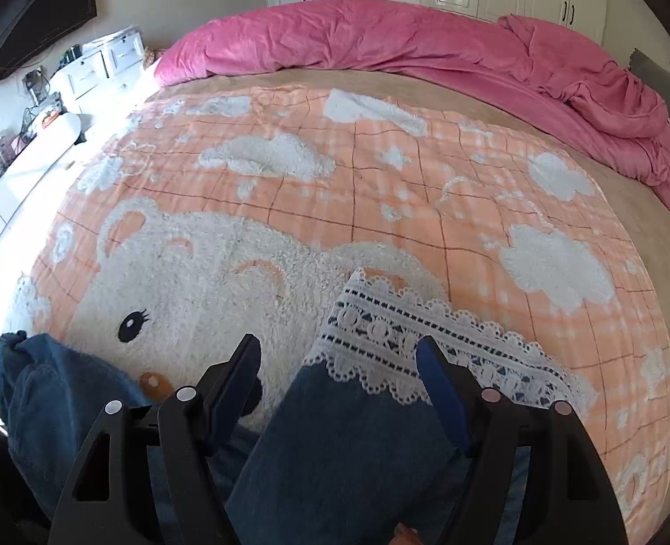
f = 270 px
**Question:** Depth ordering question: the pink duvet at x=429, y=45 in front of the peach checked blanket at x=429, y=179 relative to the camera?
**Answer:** nope

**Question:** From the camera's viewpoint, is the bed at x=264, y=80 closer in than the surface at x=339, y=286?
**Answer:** nope

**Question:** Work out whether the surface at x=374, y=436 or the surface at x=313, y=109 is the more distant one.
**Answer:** surface at x=313, y=109

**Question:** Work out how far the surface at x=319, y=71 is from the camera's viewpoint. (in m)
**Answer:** 0.503

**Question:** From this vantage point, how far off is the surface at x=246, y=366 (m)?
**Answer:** 0.095

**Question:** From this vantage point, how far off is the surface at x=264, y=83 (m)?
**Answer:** 0.457

